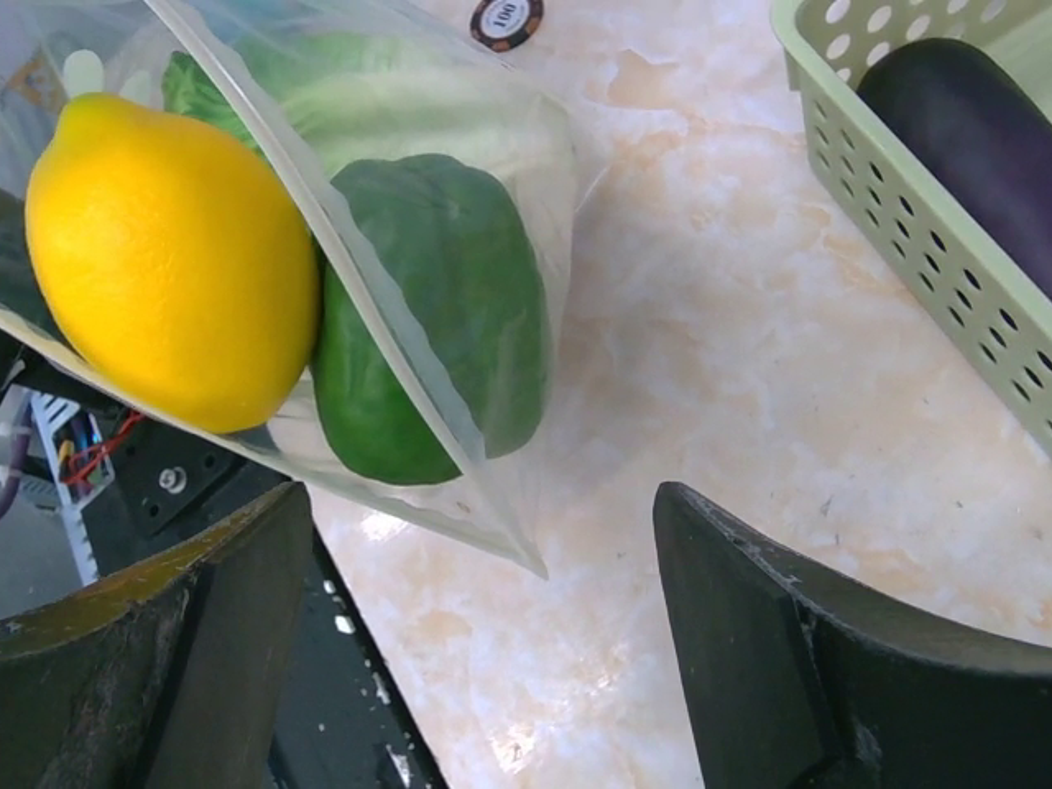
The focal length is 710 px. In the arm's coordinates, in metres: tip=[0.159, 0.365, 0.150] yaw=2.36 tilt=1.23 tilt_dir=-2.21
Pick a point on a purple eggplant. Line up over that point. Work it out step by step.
Purple eggplant: pixel (949, 102)
Spot straight below the gripper: (626, 565)
Offset right in the image ≈ 0.123 m
Offset up in the image ≈ 0.132 m
Image right, in the arm's axes = (cos(yaw), sin(yaw)) = (cos(2.36), sin(2.36)) = (-0.710, 0.704)
Image up, in the arm's axes = (-sin(yaw), cos(yaw)) = (-0.704, -0.710)
Move = offset right × image right + offset up × image up = 0.123 × (-0.710, 0.704) + 0.132 × (-0.704, -0.710) = (-0.180, -0.007) m
New position = tip + move = (0.159, 0.365) + (-0.180, -0.007) = (-0.021, 0.358) m
Length of the move = √((-0.180)² + (-0.007)²) = 0.180 m
Lined up to begin with (within 0.02 m)? 0.180 ≥ 0.02, so no
